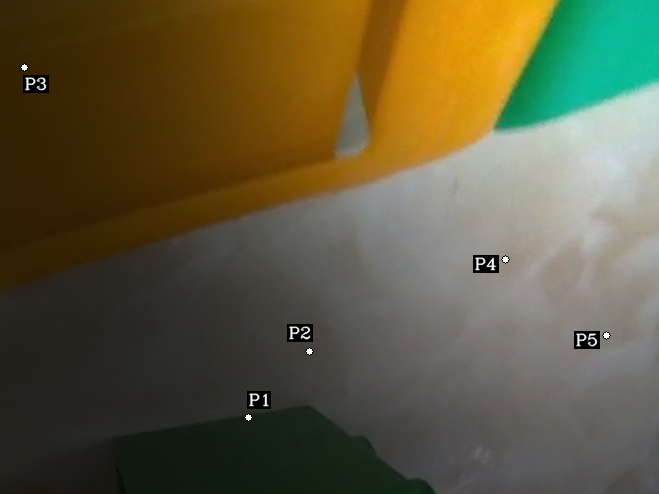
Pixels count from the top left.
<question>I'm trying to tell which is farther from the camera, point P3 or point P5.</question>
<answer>point P5</answer>
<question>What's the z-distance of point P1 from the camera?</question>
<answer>9.8 cm</answer>
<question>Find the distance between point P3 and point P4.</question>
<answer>8.4 cm</answer>
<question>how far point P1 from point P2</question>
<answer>1.3 cm</answer>
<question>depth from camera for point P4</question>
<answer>11.4 cm</answer>
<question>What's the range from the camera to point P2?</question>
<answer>10.3 cm</answer>
